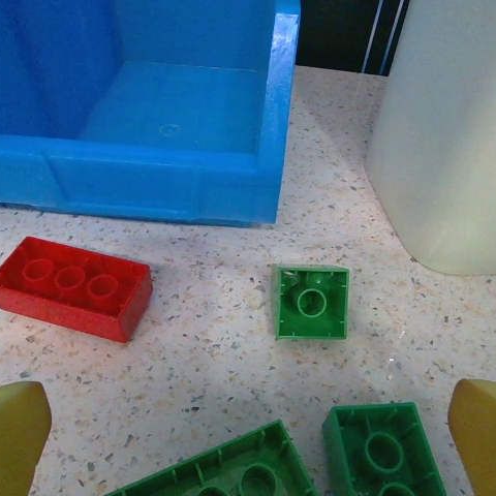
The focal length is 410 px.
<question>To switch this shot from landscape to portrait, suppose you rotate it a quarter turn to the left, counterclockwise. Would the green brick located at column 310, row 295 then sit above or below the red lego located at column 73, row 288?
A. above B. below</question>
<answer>A</answer>
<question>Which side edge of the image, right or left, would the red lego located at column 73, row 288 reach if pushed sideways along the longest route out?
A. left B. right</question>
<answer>B</answer>
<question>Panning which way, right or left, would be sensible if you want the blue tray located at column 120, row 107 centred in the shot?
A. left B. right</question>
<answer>A</answer>
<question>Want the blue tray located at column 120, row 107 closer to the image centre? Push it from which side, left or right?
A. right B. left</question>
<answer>B</answer>
